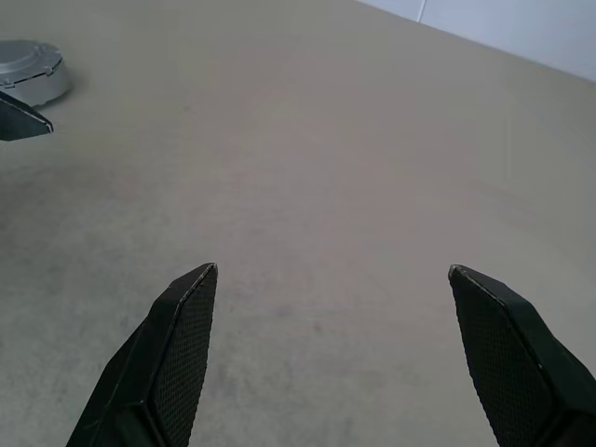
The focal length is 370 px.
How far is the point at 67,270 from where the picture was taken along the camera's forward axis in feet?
0.735

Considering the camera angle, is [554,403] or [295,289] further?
[295,289]

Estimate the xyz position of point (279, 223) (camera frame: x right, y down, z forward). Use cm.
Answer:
(-1.0, 0.1, 26.7)

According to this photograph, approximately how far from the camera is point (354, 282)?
236mm

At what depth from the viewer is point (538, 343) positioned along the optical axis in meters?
0.069

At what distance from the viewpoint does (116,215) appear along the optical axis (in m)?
0.259

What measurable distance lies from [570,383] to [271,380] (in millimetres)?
151

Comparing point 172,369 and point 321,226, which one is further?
point 321,226

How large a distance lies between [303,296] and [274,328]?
28 millimetres

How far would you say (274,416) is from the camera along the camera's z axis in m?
0.178

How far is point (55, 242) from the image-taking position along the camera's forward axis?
0.238 meters

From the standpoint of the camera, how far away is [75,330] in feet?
0.650

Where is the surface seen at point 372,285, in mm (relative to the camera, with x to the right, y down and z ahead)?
(50, 41, 235)

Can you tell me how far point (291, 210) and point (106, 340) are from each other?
147mm

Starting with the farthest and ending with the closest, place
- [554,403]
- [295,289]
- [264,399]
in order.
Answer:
[295,289]
[264,399]
[554,403]

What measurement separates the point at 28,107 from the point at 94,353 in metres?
0.139

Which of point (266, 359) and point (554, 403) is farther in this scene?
point (266, 359)

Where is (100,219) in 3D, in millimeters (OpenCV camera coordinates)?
(-136, -1, 255)

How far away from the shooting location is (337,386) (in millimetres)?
190

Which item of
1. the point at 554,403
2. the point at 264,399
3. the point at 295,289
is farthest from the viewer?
the point at 295,289

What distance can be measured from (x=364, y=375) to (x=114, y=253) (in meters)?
0.171

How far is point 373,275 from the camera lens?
240 mm

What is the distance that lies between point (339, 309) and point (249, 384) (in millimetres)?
68
